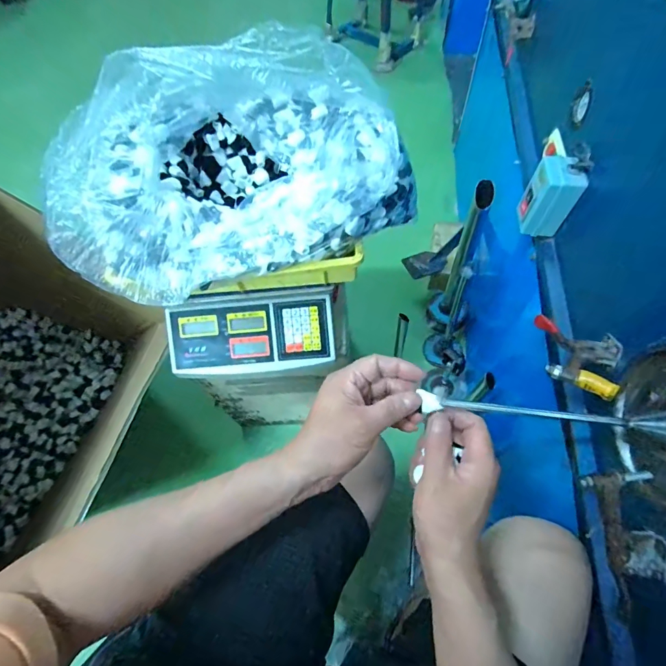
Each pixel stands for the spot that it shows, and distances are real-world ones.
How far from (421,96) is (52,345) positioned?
175.2cm

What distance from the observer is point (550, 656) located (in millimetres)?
334

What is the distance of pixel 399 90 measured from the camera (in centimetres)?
173.2

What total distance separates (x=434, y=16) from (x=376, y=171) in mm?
1862

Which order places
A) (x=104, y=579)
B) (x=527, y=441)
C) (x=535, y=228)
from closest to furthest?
(x=104, y=579)
(x=535, y=228)
(x=527, y=441)

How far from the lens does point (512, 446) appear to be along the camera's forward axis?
0.787m

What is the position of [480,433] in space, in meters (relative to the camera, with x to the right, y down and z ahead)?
(0.131, 0.089, 0.346)

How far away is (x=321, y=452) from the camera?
329mm

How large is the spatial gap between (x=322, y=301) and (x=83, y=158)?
1.156 ft

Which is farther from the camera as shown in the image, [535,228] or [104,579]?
[535,228]

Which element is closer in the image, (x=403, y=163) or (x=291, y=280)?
(x=403, y=163)

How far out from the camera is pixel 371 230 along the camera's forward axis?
0.523m

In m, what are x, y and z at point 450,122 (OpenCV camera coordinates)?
(0.492, -0.884, 1.640)

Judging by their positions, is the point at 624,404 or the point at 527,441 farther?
the point at 527,441

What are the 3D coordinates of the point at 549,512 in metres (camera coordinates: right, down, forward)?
(0.396, 0.328, 0.714)

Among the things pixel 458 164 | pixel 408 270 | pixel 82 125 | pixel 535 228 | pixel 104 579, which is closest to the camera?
pixel 104 579

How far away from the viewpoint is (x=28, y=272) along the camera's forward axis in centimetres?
96.9

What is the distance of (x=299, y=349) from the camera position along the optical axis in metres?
0.609

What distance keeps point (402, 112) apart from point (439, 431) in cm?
168.7

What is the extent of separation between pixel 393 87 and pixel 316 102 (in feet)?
4.868

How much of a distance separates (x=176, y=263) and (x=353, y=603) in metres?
0.466

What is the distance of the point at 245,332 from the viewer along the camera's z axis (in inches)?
24.03

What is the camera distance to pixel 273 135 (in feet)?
1.831
